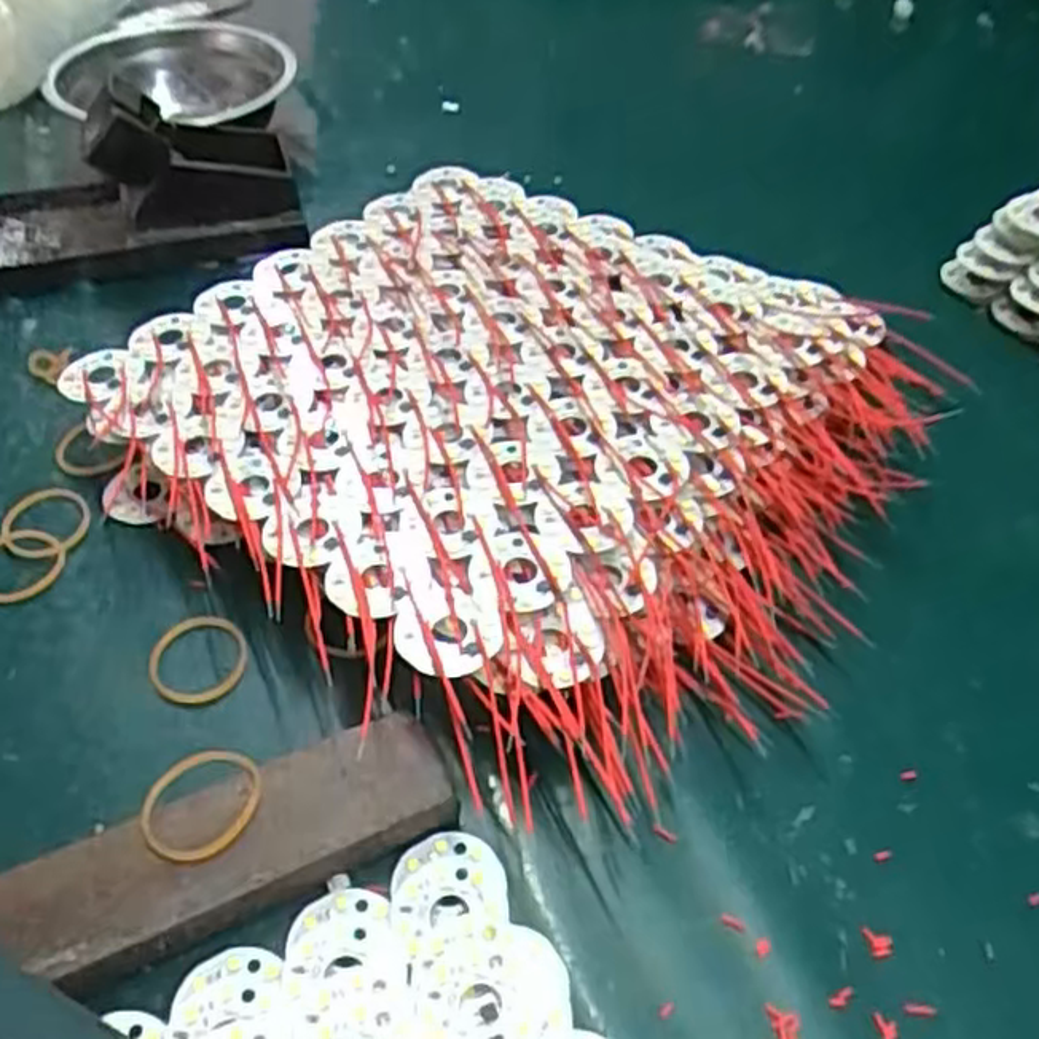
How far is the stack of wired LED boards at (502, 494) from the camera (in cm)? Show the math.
Edges: (60, 383), (822, 704)
True size ≈ 31.9 cm
Size in the image = √((822 − 60)² + (704 − 383)²) = 827 px
Focal length ≈ 1020 px
Distance from the camera = focal length × true size ÷ size in the image = 1020 × 31.9 ÷ 827 = 39.3 cm
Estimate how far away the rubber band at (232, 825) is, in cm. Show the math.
Edges: (140, 807), (258, 806)
True size ≈ 3.3 cm
Size in the image = √((258 − 140)² + (807 − 806)²) = 118 px
Distance from the camera = focal length × true size ÷ size in the image = 1020 × 3.3 ÷ 118 = 28.5 cm
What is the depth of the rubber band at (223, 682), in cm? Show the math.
Edges: (148, 661), (248, 661)
True size ≈ 3.3 cm
Size in the image = 248 − 148 = 100 px
Distance from the camera = focal length × true size ÷ size in the image = 1020 × 3.3 ÷ 100 = 33.7 cm
